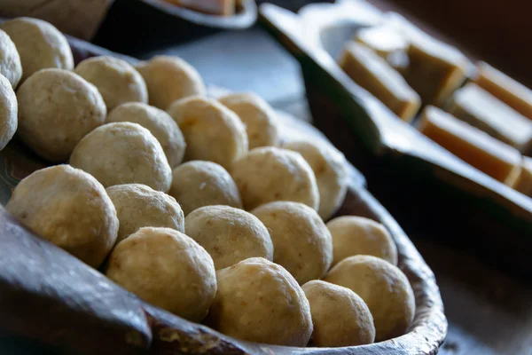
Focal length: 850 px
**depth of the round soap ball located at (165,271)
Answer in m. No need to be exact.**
Close to 0.47 meters.

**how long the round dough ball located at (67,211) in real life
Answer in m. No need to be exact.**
Around 0.06 meters long.

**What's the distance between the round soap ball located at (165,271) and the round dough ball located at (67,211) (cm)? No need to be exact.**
Straight line: 6 centimeters.

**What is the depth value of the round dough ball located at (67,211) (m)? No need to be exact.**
Roughly 0.46 meters from the viewpoint.

